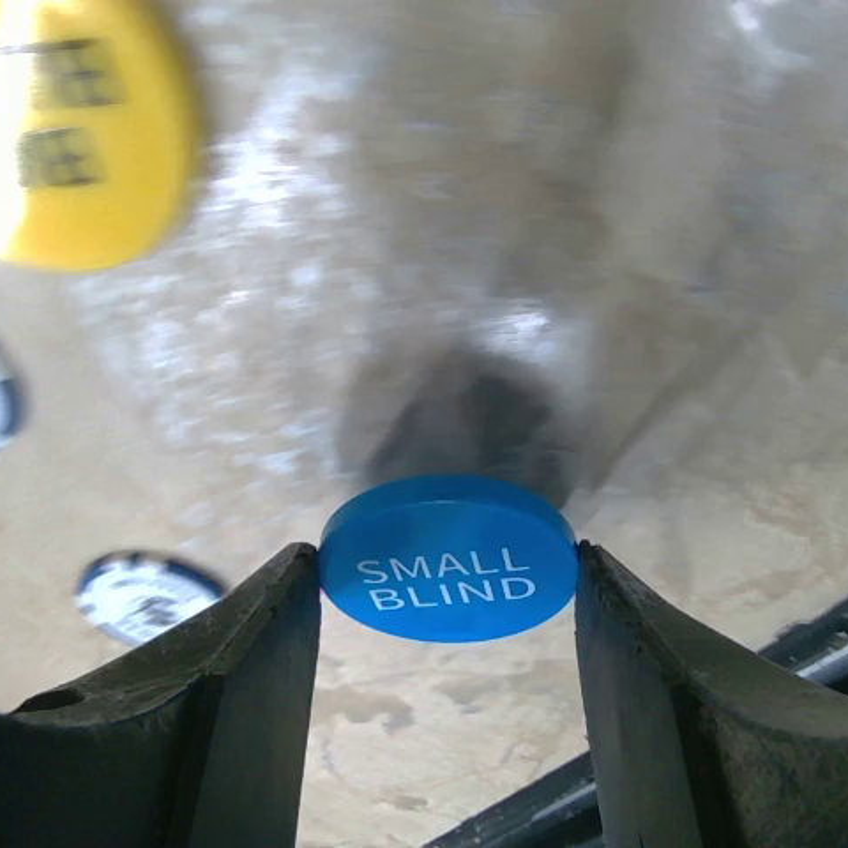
Q: I'm curious how wide the blue disc at (449, 548) is.
A: about 4.6 cm
Q: What is the distance between the blue disc at (449, 548) and the yellow disc at (18, 101), measured point to point?
A: about 9.4 cm
Q: What distance is the blue disc at (449, 548) from the camera at?
A: about 13.6 cm
Q: What's the depth to the yellow disc at (18, 101)?
A: about 10.6 cm
